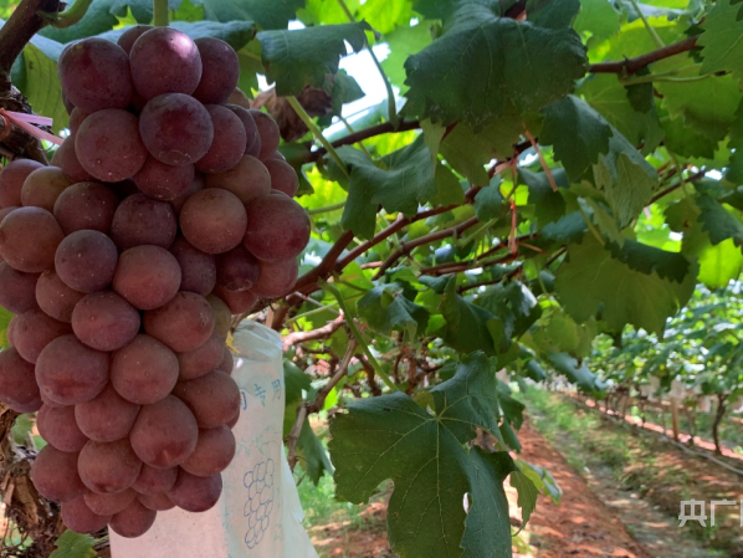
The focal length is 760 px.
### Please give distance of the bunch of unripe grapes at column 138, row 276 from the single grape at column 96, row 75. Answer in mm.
78 mm

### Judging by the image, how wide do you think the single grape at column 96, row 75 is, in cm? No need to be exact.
3 cm

